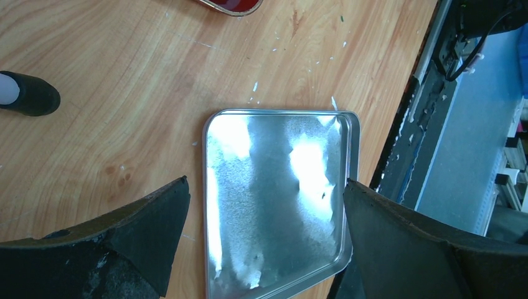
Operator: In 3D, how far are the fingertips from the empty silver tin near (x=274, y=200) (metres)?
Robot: 0.11m
